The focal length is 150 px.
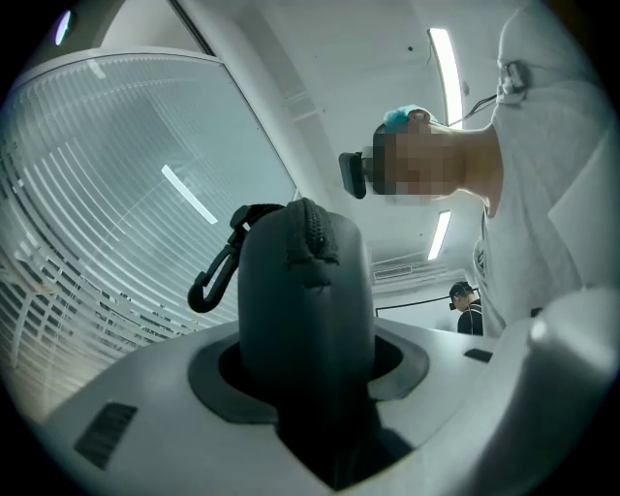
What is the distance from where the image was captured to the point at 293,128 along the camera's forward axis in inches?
56.94

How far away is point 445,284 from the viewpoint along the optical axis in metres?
2.96

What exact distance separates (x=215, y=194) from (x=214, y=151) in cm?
20.1

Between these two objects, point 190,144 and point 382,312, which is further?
point 382,312

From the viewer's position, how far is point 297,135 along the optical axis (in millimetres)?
1568

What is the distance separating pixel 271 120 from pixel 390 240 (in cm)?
314.9

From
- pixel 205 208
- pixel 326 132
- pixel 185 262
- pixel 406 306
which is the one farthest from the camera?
pixel 326 132

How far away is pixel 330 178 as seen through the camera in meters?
2.21

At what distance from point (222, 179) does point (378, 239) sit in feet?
10.52

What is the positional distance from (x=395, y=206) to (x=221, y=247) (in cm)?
281.2

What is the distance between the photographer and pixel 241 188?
0.61 m

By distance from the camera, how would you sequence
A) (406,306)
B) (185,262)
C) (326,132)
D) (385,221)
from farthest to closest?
(385,221) → (326,132) → (406,306) → (185,262)

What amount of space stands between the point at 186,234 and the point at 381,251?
12.166 feet

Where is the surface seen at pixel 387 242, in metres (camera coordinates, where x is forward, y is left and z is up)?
(3.165, -1.749, 0.105)

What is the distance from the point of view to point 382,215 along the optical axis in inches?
103.18

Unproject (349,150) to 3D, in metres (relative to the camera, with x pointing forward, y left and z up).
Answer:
(1.793, -0.528, 1.350)

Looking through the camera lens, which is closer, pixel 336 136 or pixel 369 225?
pixel 336 136

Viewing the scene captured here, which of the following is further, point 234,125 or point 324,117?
point 324,117

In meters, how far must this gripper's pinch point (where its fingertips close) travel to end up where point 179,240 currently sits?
0.45

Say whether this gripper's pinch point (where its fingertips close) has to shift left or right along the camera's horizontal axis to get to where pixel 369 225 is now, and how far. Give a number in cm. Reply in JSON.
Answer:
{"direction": "right", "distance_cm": 116.9}

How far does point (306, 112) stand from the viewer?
54.37 inches

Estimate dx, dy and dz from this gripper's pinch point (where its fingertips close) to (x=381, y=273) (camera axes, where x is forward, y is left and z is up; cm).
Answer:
(335.3, -175.6, -61.7)

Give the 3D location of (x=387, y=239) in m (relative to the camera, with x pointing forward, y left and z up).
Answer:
(3.093, -1.735, 0.169)

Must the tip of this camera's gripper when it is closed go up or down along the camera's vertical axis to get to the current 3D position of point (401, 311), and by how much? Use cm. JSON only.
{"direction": "down", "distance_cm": 63.0}

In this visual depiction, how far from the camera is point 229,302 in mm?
458

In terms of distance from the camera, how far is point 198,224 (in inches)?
15.74

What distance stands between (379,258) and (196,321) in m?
3.90
